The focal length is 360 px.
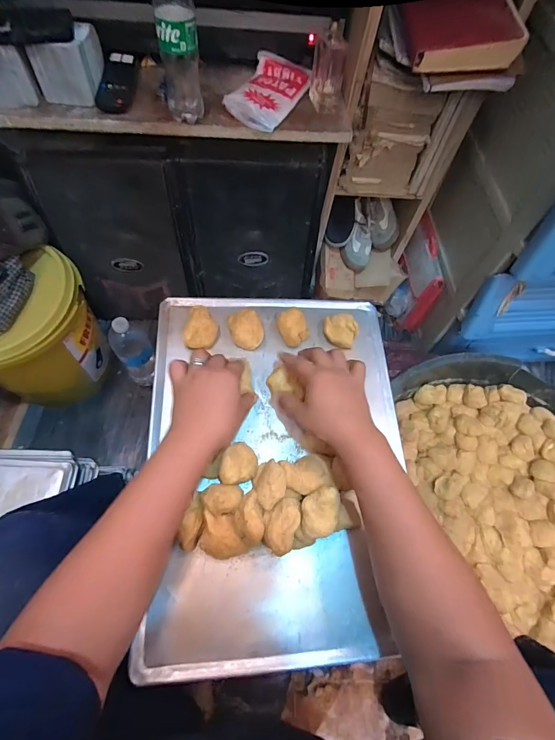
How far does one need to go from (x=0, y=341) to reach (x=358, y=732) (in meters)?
0.97

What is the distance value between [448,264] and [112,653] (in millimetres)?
924

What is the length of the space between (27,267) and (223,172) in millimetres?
418

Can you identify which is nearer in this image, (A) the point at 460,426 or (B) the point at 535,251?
(B) the point at 535,251

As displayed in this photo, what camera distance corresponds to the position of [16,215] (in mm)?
621

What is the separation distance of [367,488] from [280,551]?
11.3 cm

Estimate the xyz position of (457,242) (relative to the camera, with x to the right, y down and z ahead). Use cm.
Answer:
(41.3, -29.3, 83.4)

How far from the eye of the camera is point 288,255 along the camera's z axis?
2.776ft

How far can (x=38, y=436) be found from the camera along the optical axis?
86.9 centimetres

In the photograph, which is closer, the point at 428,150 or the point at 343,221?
the point at 428,150

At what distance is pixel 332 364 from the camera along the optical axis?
439 millimetres

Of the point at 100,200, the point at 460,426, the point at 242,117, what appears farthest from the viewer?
the point at 460,426

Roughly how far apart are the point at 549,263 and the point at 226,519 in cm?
65.6

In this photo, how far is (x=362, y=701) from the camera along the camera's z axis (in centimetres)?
70.7

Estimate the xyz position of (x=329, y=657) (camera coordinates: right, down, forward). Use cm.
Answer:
(5.5, 30.4, 38.5)

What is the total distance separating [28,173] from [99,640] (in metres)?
0.73

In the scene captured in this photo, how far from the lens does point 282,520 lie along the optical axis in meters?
0.39

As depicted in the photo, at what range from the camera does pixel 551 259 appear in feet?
1.99

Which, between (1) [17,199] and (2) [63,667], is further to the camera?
(1) [17,199]

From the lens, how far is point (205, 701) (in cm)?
68.3

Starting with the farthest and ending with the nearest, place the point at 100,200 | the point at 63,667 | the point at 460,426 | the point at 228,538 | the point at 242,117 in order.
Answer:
the point at 460,426 → the point at 100,200 → the point at 242,117 → the point at 228,538 → the point at 63,667

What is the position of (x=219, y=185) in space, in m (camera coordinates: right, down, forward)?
(-0.112, -0.358, 0.706)

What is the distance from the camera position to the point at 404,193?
2.557 ft
